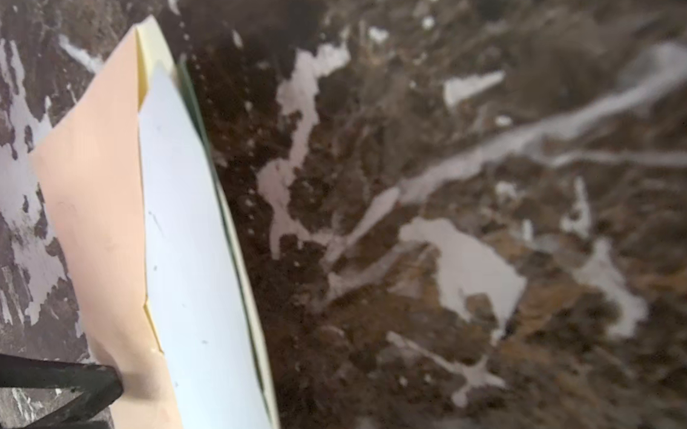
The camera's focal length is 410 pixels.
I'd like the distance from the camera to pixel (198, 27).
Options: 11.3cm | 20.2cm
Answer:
11.3cm
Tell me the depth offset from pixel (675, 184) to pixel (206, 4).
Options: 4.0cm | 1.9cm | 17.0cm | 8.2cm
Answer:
4.0cm
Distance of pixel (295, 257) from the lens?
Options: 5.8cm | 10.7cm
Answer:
10.7cm
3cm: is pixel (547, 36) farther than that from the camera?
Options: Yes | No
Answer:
Yes
